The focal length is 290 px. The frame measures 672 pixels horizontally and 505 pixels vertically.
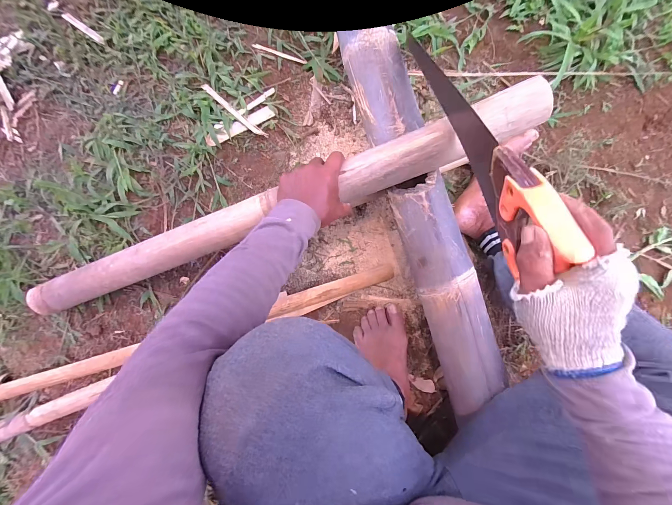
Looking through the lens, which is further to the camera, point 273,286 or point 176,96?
point 176,96

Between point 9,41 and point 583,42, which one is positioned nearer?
point 583,42

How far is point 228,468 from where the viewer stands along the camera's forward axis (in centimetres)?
18.8

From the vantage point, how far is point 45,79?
2.169 feet

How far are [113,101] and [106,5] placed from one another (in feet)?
0.80

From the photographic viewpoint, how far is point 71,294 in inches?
21.00

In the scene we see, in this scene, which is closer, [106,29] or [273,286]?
[273,286]

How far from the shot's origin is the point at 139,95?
648 mm

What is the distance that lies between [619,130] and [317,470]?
2.783 ft

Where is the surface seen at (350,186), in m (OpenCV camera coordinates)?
(0.023, -0.102, 0.448)

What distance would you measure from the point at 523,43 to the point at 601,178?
1.110ft

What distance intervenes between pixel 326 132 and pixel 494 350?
0.53 m

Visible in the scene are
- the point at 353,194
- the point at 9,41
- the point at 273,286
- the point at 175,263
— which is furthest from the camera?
the point at 9,41

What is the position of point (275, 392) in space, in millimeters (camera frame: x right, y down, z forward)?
(-40, 94, 194)

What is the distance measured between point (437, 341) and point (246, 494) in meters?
0.38

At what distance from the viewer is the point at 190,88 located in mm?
629

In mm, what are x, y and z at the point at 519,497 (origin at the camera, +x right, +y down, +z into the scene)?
(217, 290, 343)

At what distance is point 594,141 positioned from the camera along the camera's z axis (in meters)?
0.61

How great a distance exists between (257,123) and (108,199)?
1.138 feet

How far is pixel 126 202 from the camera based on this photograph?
0.60 m

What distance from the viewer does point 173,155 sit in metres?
0.62

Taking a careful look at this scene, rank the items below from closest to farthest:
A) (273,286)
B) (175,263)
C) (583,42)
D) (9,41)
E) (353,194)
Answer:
(273,286)
(353,194)
(175,263)
(583,42)
(9,41)

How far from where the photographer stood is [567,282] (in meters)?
0.24
